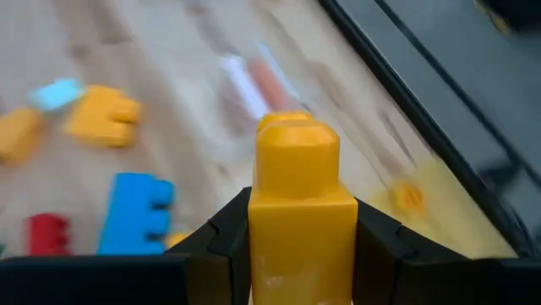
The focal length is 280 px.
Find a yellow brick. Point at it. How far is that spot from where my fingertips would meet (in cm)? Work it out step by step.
Where the fingertips would meet: pixel (296, 200), depth ≈ 10.9 cm
Yellow brick: pixel (295, 186), depth ≈ 8.0 cm
Ahead = object depth - fingertip depth = 8.0 - 10.9 = -2.9 cm
Right of the fingertips ≈ -0.3 cm
Down from the fingertips ≈ -0.9 cm
Distance = sqrt(ahead^2 + right^2 + down^2) = sqrt((-2.9)^2 + (-0.3)^2 + (-0.9)^2) = 3.1 cm
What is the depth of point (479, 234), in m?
0.383
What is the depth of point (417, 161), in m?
0.411
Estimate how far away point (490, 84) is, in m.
1.843
